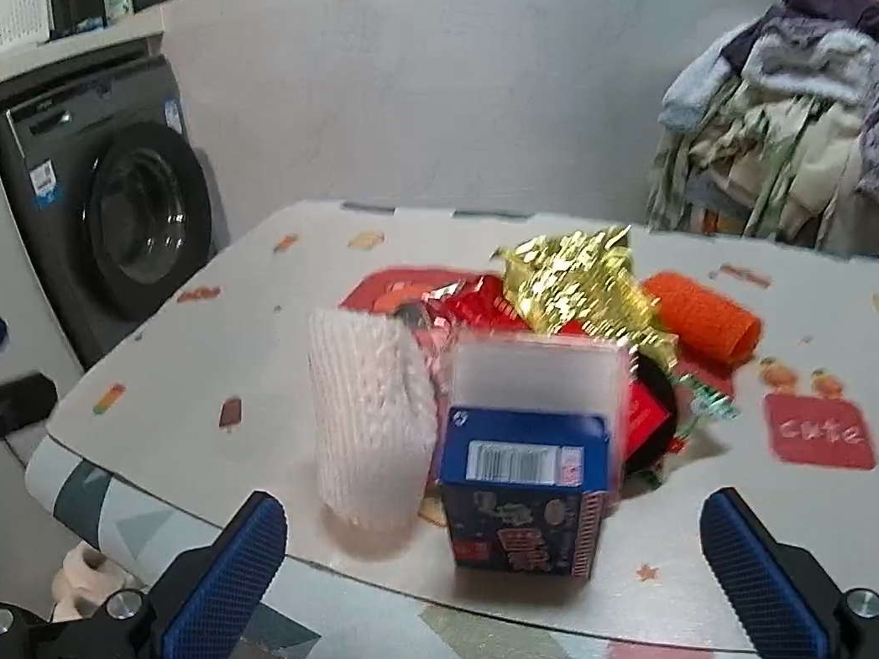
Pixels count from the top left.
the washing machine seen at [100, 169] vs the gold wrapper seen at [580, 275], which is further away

the washing machine

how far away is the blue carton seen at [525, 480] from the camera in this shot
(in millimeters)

228 mm

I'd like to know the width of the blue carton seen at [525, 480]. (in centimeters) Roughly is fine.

8 cm

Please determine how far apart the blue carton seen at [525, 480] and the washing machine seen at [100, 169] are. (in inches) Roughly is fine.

44 in

